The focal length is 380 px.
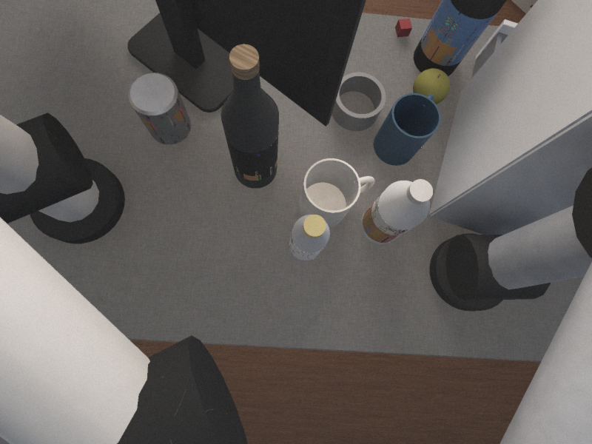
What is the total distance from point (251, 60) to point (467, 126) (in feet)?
1.369

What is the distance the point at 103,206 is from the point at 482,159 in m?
0.578

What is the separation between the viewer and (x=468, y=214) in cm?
61.7

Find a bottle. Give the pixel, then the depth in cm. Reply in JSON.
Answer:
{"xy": [250, 121], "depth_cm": 46.4}

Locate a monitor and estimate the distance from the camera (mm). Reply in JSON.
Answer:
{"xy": [279, 34], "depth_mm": 496}

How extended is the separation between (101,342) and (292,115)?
56.0cm

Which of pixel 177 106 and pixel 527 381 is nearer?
pixel 177 106

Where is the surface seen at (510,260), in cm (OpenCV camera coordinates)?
(26.8, 4.8, 47.3)

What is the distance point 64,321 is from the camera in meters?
0.220

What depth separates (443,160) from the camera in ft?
2.306

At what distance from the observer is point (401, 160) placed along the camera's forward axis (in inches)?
26.64

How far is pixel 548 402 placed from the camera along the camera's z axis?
12.26 inches

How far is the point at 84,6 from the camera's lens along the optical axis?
735 mm

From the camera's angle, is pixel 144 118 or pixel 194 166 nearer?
pixel 144 118

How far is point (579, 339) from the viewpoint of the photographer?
308mm

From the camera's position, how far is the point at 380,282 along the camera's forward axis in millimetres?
643

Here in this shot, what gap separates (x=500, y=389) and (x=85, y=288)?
157.0cm

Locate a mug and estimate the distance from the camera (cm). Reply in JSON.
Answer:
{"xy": [331, 190], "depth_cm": 67.3}

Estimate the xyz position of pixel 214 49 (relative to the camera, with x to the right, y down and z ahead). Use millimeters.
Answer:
(-154, -327, 720)

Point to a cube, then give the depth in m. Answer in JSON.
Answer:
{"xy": [403, 27], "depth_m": 0.743}

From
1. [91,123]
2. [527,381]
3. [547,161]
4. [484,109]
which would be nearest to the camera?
[547,161]
